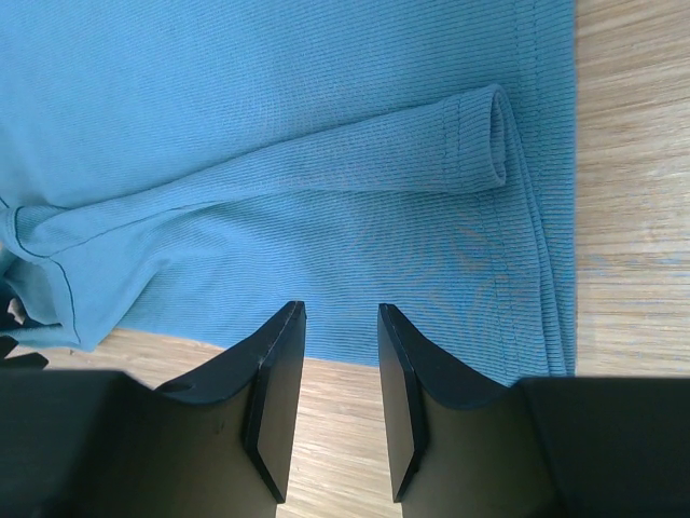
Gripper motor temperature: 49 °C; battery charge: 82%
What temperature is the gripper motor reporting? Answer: The gripper motor is reporting 49 °C.
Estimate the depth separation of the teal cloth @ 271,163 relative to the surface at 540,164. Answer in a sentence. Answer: With the surface at 540,164 set to zero depth, the teal cloth @ 271,163 sits at 5.3 cm.
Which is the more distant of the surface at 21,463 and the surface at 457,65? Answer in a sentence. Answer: Between the surface at 21,463 and the surface at 457,65, the object deeper in the scene is the surface at 457,65.
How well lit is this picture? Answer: Brightly and fairly evenly lit
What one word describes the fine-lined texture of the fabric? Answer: Ribbed
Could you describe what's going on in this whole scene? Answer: A blue garment, which looks like a shirt with a sleeve folded across it, lies on a light wood-grain surface. Two dark gripper fingers reach in from the bottom of the view, and something black is partly visible at the left edge near the fabric.
